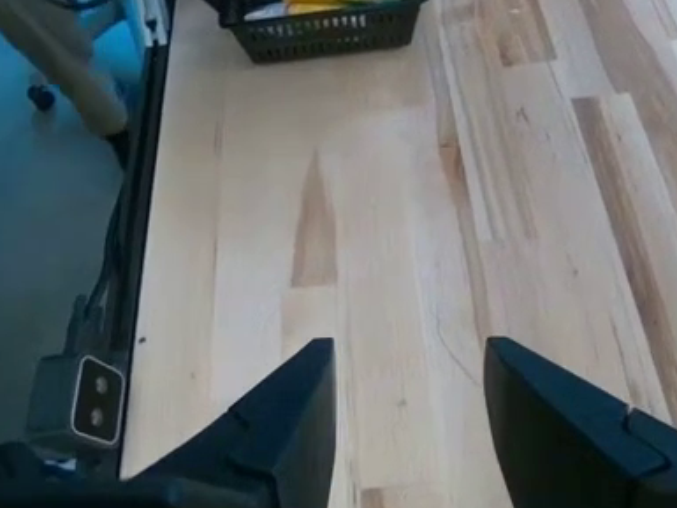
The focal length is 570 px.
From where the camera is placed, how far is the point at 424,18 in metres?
0.480

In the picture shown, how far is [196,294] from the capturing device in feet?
1.256

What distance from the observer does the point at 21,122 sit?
1.660 metres

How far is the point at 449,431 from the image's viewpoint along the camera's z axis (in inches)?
12.62

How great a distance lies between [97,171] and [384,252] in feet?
4.426

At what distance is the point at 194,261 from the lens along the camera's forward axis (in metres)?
0.396

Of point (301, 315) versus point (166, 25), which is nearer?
point (301, 315)

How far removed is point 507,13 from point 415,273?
25.4cm

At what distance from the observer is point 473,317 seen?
0.351 metres

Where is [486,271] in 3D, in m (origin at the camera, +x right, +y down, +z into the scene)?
(0.095, 0.011, 0.364)

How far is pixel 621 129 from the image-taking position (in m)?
0.402

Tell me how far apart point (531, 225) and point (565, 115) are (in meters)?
0.101

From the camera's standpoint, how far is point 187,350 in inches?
14.36

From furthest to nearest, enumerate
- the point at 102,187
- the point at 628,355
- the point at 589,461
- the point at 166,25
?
the point at 102,187
the point at 166,25
the point at 628,355
the point at 589,461

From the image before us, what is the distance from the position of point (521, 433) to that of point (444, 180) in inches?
12.94

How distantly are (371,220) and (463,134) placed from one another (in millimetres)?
98

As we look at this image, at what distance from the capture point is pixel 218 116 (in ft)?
1.493

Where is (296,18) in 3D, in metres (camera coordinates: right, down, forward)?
(-0.032, -0.178, 0.435)

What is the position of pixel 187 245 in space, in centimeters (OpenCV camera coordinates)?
(-10.5, -0.6, 40.3)

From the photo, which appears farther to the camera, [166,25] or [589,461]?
[166,25]

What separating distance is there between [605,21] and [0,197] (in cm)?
154.7

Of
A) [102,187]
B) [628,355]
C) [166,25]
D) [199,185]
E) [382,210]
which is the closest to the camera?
[628,355]

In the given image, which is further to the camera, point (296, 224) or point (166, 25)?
point (166, 25)
